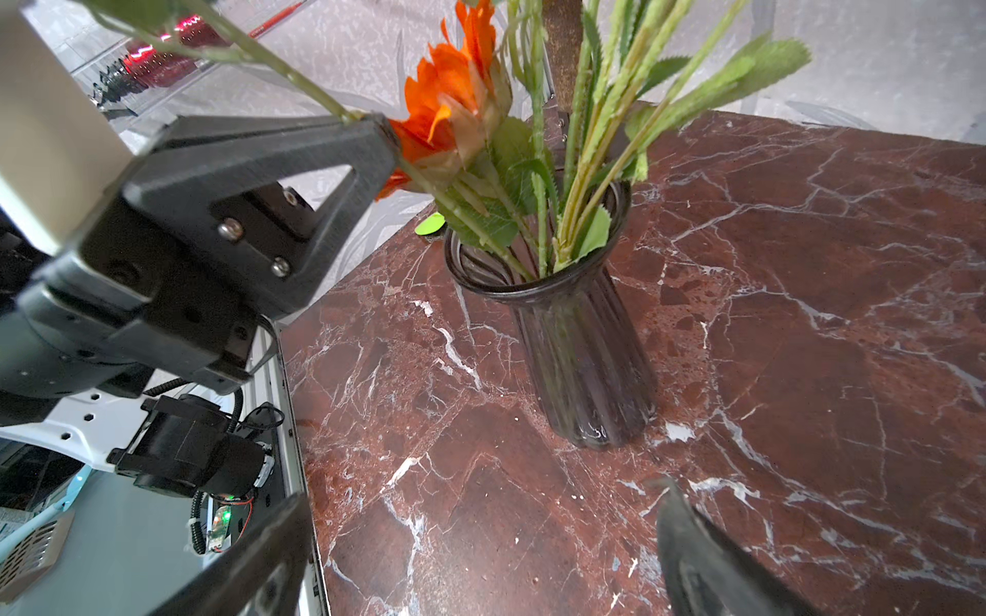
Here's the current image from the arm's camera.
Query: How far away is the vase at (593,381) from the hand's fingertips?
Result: About 15.0 cm from the vase at (593,381).
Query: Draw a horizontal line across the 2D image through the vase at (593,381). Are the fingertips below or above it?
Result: The fingertips appear below the vase at (593,381) in the 2D image.
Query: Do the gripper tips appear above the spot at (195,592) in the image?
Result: Yes.
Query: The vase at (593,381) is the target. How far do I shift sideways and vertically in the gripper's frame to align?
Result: Move the gripper 7.2 cm to the right and 5.2 cm down.
